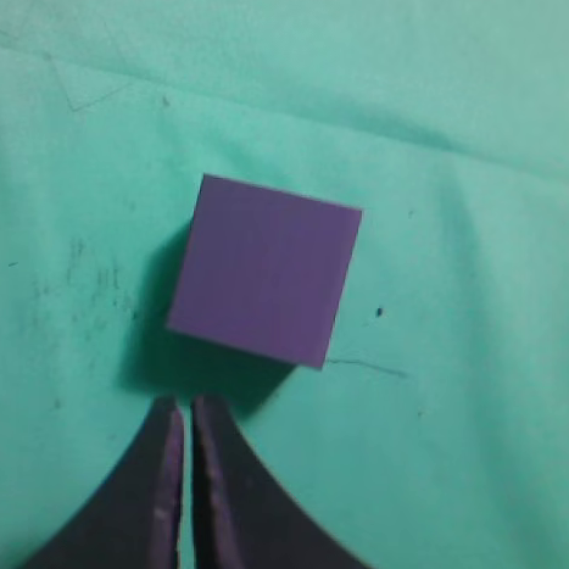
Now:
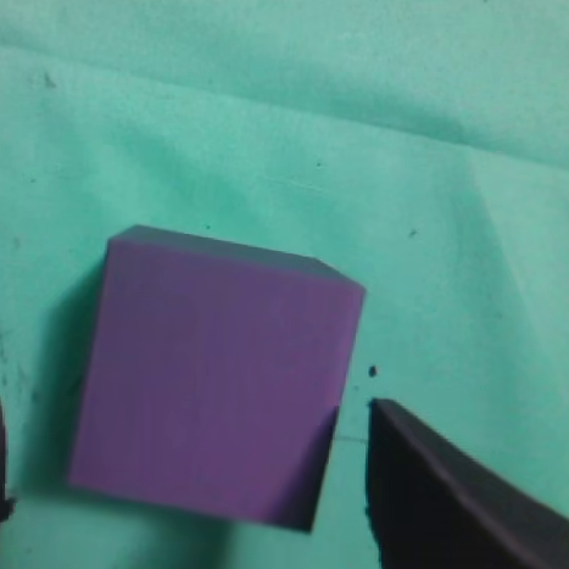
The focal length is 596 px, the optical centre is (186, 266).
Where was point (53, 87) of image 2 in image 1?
[168, 105]
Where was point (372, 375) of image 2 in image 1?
[378, 315]
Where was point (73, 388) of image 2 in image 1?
[162, 310]
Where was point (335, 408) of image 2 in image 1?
[339, 290]
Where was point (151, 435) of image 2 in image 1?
[219, 299]
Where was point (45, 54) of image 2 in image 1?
[164, 84]
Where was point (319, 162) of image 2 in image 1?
[345, 160]
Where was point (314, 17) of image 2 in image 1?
[345, 65]
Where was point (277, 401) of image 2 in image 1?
[301, 281]
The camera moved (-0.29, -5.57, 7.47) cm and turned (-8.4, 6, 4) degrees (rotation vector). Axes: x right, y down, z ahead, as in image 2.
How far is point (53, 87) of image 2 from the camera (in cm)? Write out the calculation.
Same point in image 1: (168, 105)
Lens distortion: small
Corrected for the turn = (168, 105) rotated by (8.4, -6, -4) degrees = (87, 9)
Parallax in y = 9 − 87 = -78 px
Pixels from centre = 9 − 266 = -257 px
Depth = (focal length × move down − pixels from centre × move ahead) ÷ parallax = (596 × (-5.57) − (-257) × 7.47) ÷ (-78) = (-3319.72 − (-1919.79)) ÷ (-78) = -1399.93 ÷ (-78) = 17.9 cm
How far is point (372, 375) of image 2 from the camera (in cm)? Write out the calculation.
Same point in image 1: (378, 315)
Lens distortion: small
Corrected for the turn = (378, 315) rotated by (8.4, -6, -4) degrees = (311, 216)
Parallax in y = 216 − 375 = -159 px
Pixels from centre = 216 − 266 = -50 px
Depth = (focal length × move down − pixels from centre × move ahead) ÷ parallax = (596 × (-5.57) − (-50) × 7.47) ÷ (-159) = (-3319.72 − (-373.5)) ÷ (-159) = -2946.22 ÷ (-159) = 18.5 cm
